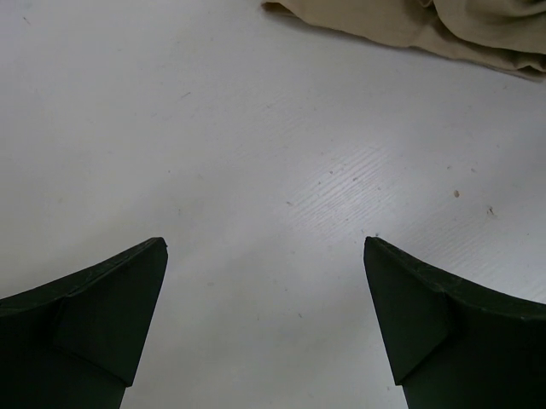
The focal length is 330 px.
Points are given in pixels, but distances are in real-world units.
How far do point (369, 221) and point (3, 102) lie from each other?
1.257 ft

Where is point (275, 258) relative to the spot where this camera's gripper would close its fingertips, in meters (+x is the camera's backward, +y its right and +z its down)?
(-0.112, 0.006, 0.022)

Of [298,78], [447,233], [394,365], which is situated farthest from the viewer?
[298,78]

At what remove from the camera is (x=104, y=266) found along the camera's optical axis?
0.354 ft

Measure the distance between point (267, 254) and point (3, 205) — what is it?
25.2 cm

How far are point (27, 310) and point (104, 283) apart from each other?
28 mm

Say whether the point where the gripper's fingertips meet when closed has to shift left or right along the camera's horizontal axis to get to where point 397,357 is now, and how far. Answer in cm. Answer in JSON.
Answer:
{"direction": "right", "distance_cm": 4.7}

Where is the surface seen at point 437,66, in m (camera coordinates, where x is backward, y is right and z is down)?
(-0.293, 0.143, -0.127)

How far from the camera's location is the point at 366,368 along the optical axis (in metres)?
0.232

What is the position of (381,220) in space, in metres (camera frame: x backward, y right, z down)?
(-0.259, 0.083, 0.009)

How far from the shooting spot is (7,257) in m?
0.290

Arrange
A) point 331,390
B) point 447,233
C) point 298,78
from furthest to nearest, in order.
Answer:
point 298,78, point 447,233, point 331,390

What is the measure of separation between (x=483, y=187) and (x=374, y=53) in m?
0.152

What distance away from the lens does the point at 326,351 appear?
0.238m

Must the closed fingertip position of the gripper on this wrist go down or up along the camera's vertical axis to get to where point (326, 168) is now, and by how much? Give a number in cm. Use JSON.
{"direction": "up", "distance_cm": 5.0}

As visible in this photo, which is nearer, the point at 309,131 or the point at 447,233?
the point at 447,233

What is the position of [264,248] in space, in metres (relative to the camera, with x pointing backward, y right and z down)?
(-0.264, -0.008, 0.031)

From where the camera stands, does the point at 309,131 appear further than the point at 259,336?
Yes

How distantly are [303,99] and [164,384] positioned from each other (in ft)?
0.848

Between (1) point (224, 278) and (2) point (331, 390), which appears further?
(1) point (224, 278)

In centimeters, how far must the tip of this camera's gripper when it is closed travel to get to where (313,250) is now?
11.6

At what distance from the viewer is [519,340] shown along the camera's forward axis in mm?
55

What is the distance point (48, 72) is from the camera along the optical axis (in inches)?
13.63

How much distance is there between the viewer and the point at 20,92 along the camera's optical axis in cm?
34.3

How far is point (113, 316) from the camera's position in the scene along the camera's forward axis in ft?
0.343

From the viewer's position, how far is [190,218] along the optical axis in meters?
0.280

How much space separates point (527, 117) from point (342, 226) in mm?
177
